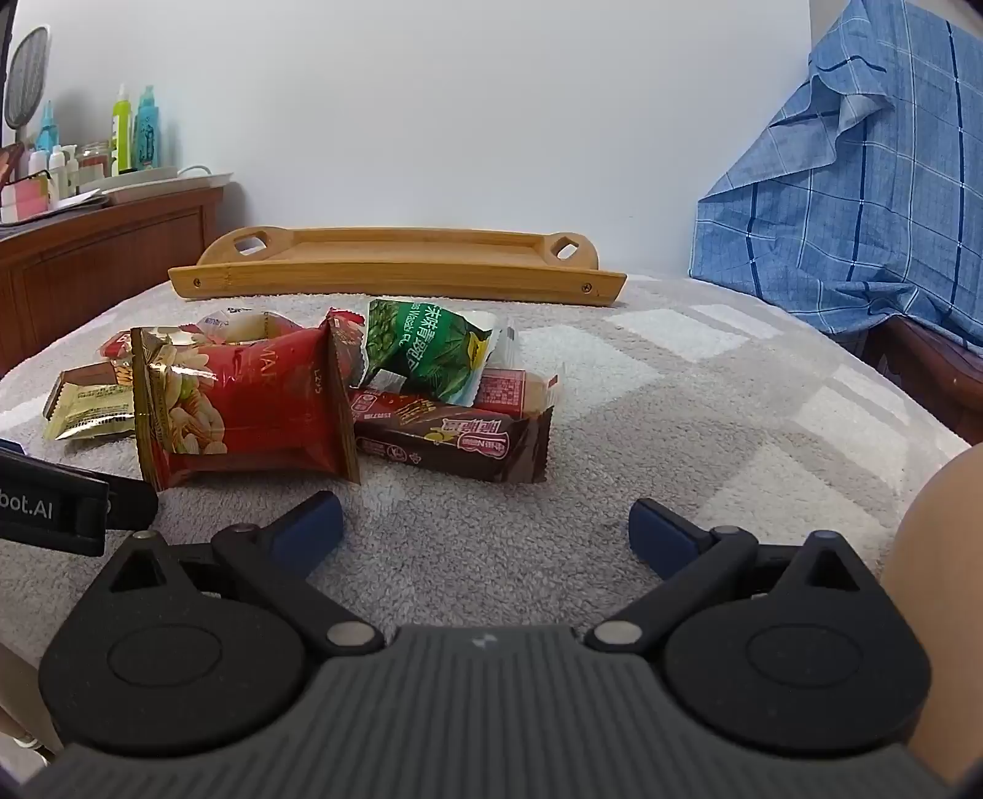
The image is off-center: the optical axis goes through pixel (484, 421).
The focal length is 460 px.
How many inches is the green pea packet from the camera along each axis? The axes are x forward, y right, z down; give signed x, y, z.
=> [7.4, -0.8, -0.7]
